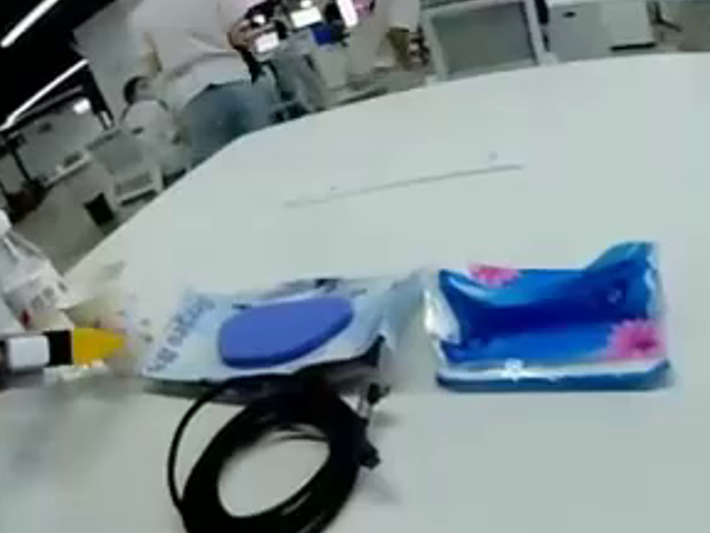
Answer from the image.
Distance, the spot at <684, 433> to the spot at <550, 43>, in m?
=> About 2.991 m
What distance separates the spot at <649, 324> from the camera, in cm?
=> About 25.0 cm
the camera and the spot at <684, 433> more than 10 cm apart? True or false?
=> True
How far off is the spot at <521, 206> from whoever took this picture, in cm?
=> About 44.6 cm
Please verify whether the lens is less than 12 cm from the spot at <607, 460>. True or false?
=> False
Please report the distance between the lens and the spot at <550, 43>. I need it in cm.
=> About 266.3 cm
